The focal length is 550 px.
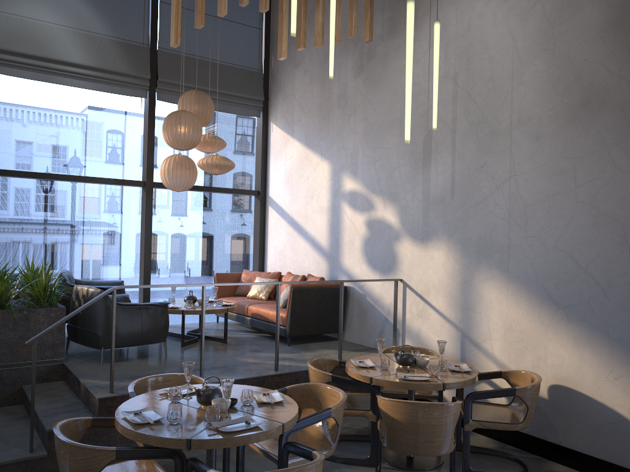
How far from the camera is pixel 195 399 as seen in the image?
11.5 ft

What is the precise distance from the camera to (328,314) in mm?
6701

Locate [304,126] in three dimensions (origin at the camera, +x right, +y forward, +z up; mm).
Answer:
(-146, 7837, 1578)

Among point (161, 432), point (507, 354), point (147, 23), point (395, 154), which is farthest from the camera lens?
point (147, 23)

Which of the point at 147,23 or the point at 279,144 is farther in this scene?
the point at 279,144

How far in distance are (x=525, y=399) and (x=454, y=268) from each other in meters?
1.64

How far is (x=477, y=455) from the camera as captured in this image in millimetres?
4660

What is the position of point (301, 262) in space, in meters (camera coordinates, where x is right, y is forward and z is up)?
(-0.20, 7.82, -0.37)

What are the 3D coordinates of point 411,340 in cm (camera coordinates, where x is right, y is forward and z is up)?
(105, 598, -114)

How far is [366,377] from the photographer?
424 cm

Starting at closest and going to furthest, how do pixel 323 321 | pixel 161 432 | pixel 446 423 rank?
pixel 161 432
pixel 446 423
pixel 323 321

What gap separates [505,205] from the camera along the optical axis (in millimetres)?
5027

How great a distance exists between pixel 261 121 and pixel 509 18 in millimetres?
4526

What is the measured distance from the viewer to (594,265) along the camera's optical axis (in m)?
4.34

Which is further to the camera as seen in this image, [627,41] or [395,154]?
[395,154]

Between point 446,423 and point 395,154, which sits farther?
point 395,154

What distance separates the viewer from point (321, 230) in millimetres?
7429

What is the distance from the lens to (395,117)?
20.6ft

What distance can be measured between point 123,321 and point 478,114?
4.02m

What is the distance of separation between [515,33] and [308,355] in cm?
382

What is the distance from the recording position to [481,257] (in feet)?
17.2

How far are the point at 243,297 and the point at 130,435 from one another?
497 centimetres

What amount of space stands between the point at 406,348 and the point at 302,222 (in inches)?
114
